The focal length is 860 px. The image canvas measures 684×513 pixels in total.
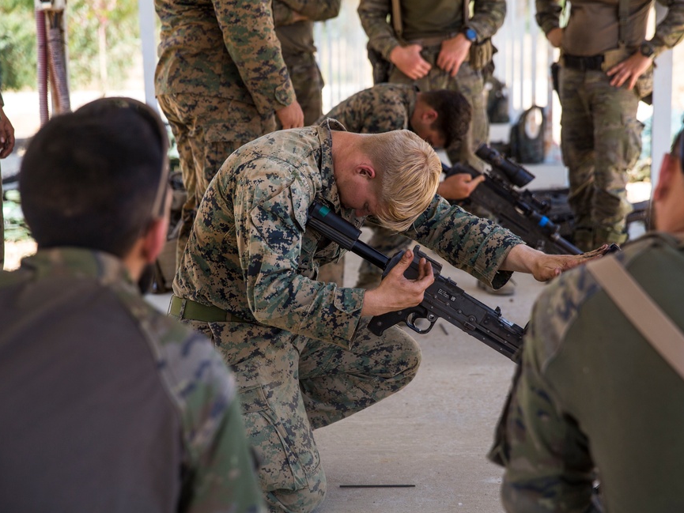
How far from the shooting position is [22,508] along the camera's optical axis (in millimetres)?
1103

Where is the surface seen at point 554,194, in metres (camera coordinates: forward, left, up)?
(6.65, -1.65, 0.48)

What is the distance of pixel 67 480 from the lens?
1112 mm

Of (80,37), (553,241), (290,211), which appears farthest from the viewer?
(80,37)

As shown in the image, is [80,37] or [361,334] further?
[80,37]

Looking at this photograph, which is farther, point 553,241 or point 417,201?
point 553,241

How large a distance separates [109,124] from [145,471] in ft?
1.66

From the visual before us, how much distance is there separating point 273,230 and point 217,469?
4.30ft

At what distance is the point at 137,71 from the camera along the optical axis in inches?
736

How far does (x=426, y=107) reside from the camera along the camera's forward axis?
14.7ft

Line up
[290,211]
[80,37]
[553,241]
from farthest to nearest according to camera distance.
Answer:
[80,37]
[553,241]
[290,211]

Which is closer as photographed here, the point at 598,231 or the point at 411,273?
the point at 411,273

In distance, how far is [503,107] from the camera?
10.3 meters

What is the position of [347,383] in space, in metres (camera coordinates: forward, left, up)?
(3.02, -0.02, -0.45)

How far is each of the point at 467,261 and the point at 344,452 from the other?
831 millimetres

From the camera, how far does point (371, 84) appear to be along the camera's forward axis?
9883 mm

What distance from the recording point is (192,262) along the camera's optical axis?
9.08 feet

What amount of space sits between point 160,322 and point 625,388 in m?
0.69

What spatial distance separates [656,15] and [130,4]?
13704 mm

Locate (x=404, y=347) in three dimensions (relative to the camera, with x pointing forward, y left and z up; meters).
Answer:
(3.03, -0.22, -0.32)

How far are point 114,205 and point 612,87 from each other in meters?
4.53

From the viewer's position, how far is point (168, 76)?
13.3 feet

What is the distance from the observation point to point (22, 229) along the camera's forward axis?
664 cm
